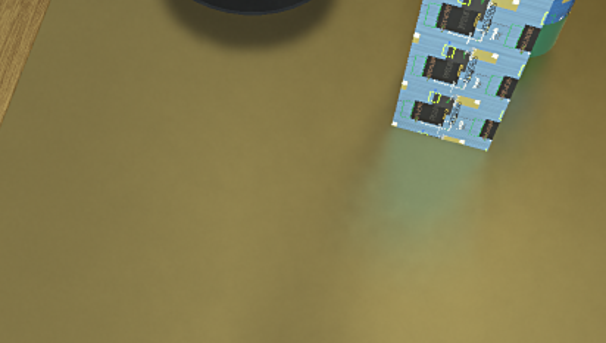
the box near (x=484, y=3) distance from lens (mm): 488
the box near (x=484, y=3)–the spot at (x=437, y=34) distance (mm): 43
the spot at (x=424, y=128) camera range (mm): 611
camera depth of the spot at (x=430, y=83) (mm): 565
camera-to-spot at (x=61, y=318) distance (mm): 538
